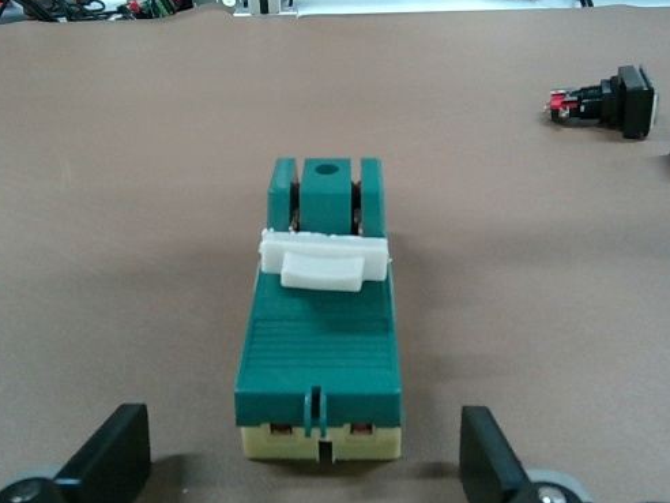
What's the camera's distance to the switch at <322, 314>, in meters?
That's 0.156 meters.
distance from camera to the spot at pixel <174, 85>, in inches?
Somewhere near 17.2 inches.
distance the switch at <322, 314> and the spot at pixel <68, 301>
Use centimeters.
Close to 11.5 centimeters.
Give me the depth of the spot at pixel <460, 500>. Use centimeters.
Roughly 13.9 centimeters from the viewpoint.
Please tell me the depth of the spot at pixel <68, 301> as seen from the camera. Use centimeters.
20.9 centimeters.
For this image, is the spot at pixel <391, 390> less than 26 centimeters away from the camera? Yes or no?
Yes.
